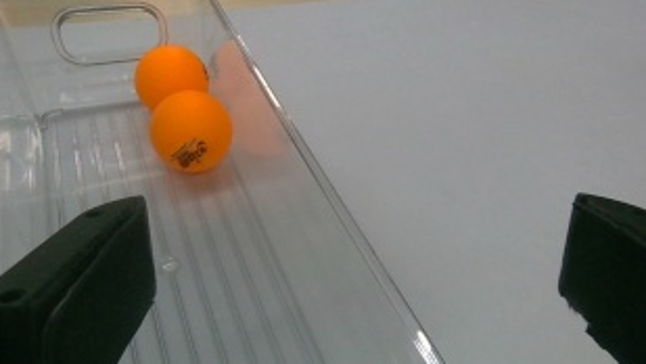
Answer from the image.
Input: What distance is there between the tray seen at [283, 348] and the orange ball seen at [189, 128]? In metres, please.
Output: 0.107 metres
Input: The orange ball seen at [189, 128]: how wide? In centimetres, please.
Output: 3.7 centimetres
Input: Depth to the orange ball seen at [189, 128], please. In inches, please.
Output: 8.4 inches
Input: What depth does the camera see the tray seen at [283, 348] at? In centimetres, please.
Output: 18.2 centimetres
